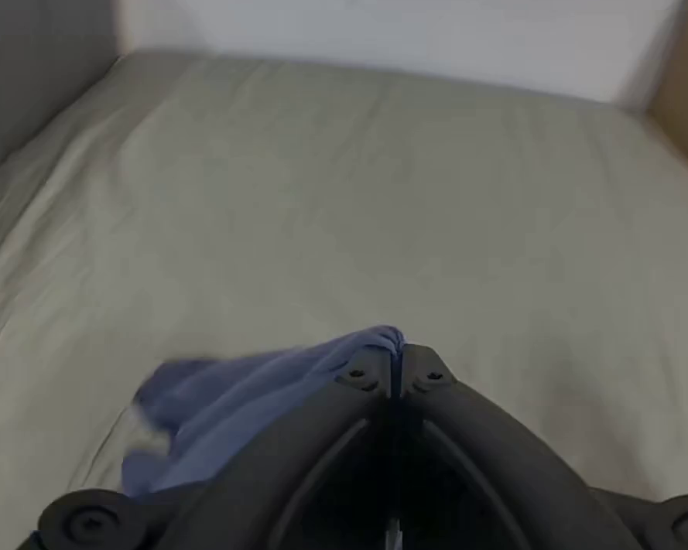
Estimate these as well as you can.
Find the distance between the point at column 491, row 388 and the point at column 390, row 294. Answer in centimeters. 16.1
So how far away from us is the point at column 390, row 294 in this picture? Answer in centimeters. 52.6
Estimate depth: the point at column 633, row 90. Answer in centimeters. 100.9
How far is the point at column 558, row 401 to the point at column 337, row 27? Answer in centimeters. 94.1
What distance separates the point at column 337, row 27 from the camera? Answer in centimeters. 95.4
What is the distance between the camera and the point at column 153, row 19? Answer in centimeters. 95.3
How much distance separates the camera from the point at column 491, row 388? Answer in centimeters. 44.4
Determine the distance from the point at column 633, row 90 to the point at column 153, row 19. Answer in centimeters. 137.7
